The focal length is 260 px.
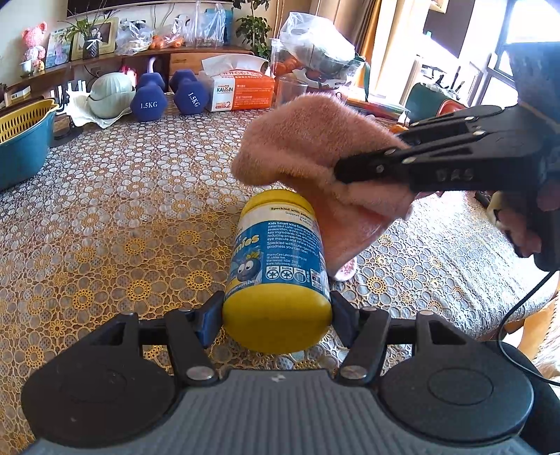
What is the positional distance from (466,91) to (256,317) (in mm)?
2995

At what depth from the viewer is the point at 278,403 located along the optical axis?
49 millimetres

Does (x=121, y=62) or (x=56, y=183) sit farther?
(x=121, y=62)

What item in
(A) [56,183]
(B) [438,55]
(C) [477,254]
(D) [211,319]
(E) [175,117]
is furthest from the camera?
(B) [438,55]

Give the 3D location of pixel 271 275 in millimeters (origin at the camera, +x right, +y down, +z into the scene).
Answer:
(-3, 21, 126)

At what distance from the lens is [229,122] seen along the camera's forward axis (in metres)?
0.416

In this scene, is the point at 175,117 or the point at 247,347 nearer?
the point at 247,347

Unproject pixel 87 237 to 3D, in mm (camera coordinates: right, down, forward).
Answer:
(-176, 4, 197)

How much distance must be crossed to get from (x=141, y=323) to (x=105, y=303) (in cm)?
10.3

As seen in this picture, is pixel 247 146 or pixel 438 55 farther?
pixel 438 55

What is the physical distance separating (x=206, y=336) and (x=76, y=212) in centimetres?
22.2

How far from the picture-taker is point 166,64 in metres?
1.253

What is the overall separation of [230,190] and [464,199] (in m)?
0.423

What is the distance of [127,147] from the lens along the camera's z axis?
0.314 m

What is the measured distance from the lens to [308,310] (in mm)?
119

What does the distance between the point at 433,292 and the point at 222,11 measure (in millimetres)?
1817

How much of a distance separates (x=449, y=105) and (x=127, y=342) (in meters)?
0.790

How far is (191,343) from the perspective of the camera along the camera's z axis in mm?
75

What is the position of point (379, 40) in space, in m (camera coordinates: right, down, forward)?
(0.637, -1.199, 1.210)

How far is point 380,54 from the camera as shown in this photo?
50.49 inches

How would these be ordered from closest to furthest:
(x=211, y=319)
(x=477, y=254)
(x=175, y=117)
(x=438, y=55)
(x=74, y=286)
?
(x=211, y=319) < (x=74, y=286) < (x=477, y=254) < (x=175, y=117) < (x=438, y=55)

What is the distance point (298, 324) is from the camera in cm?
12.1

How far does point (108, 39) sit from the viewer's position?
1.080 m
